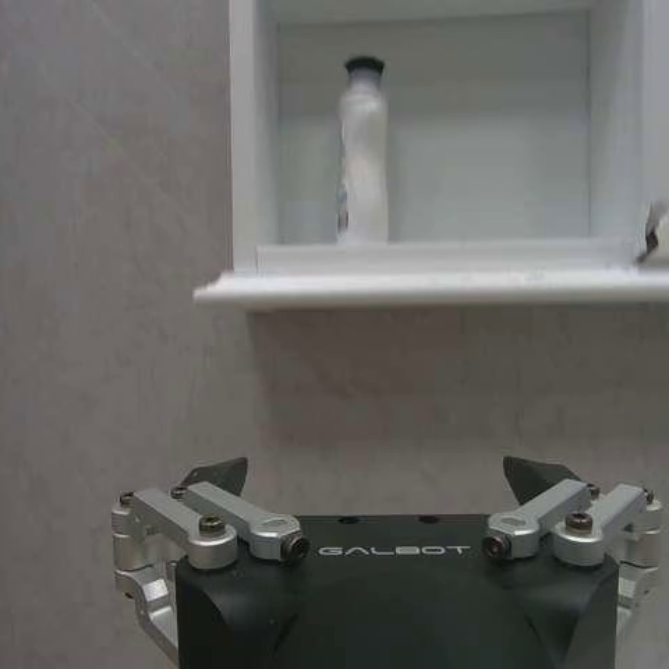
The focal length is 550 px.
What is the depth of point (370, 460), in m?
0.495
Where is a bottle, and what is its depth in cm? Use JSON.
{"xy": [363, 198], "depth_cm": 41.4}
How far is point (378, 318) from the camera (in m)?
0.491
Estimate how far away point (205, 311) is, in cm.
50.6
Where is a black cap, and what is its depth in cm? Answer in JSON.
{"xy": [356, 63], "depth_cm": 42.2}
